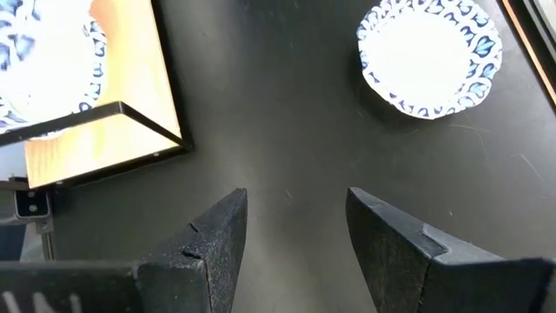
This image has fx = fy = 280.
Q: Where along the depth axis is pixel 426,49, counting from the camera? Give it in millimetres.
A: 402
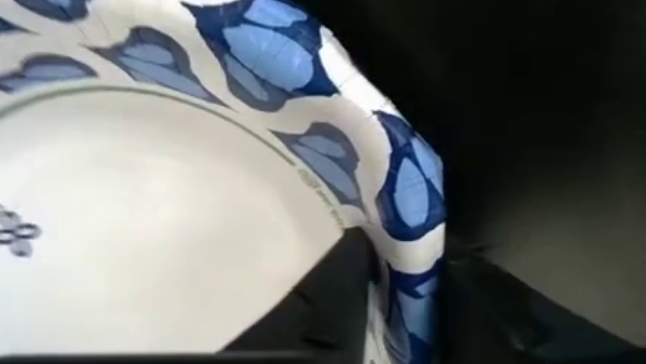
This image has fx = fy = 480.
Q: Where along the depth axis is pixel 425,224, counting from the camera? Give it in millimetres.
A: 85
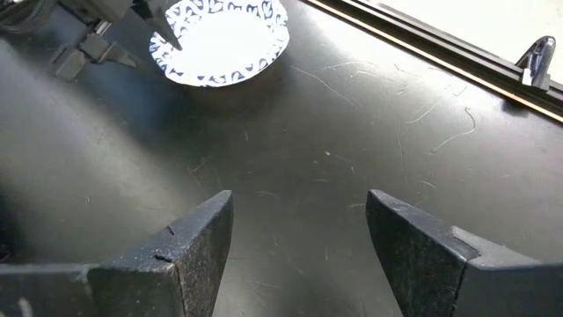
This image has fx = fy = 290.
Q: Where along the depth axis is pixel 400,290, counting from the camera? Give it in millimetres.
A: 86
